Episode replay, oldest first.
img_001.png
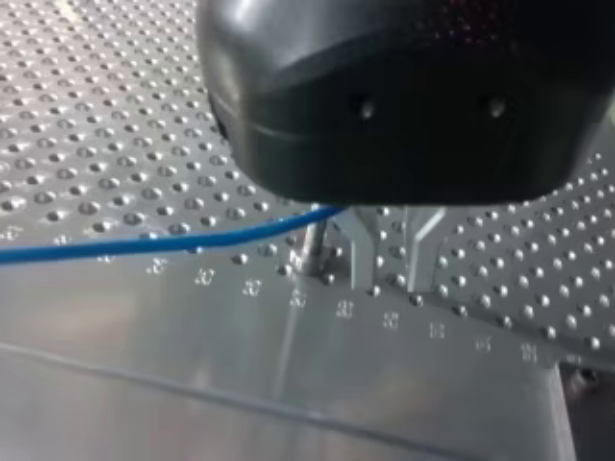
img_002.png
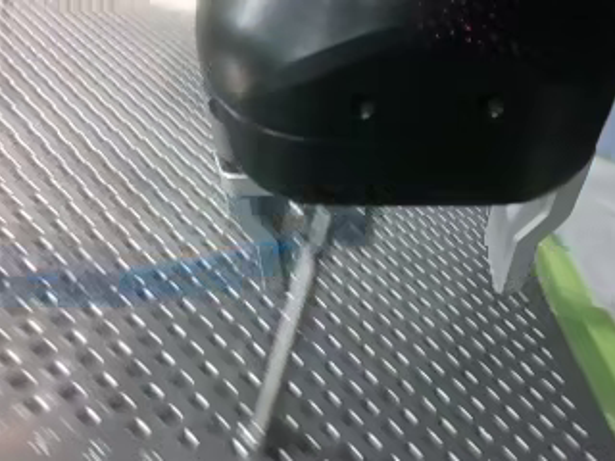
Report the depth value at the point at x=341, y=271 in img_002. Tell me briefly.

I'd say 0.378 metres.

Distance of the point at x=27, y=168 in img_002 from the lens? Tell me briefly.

I'd say 0.383 metres.

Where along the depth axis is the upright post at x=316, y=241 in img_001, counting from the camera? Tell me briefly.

Somewhere near 0.251 metres.

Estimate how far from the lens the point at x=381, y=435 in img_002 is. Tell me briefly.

Estimated at 0.270 metres.

